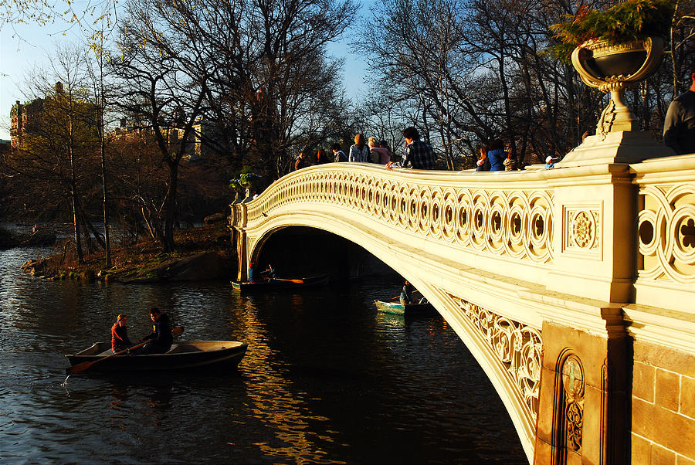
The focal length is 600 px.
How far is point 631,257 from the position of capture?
341cm

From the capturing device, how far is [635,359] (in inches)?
132

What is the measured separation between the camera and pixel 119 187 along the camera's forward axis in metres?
30.5

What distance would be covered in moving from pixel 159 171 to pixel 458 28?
1512 centimetres

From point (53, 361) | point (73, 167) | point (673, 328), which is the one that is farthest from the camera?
point (73, 167)

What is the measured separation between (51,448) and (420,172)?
21.6ft

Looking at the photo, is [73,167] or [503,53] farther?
[73,167]

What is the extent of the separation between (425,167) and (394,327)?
8.09 m

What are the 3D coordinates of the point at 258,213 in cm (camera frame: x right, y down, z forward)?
(-314, -67, 2105)

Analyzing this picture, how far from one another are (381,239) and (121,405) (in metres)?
5.48

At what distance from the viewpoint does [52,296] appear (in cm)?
2047

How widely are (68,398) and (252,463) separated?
14.8 feet

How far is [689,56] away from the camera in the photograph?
697 inches

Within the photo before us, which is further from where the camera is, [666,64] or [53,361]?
[666,64]

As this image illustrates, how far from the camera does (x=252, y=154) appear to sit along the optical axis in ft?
89.9

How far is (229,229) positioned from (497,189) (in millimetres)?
25093

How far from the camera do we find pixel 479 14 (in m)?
20.7

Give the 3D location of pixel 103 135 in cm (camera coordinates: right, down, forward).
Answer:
(-1120, -446, 2753)

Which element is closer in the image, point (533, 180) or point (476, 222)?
point (533, 180)

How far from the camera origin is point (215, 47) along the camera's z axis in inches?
1044

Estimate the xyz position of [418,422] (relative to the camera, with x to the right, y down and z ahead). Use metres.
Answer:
(1.11, 2.94, 9.27)

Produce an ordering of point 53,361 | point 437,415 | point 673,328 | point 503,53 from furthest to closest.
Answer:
point 503,53 > point 53,361 > point 437,415 > point 673,328

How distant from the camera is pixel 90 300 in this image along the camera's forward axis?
19844 millimetres
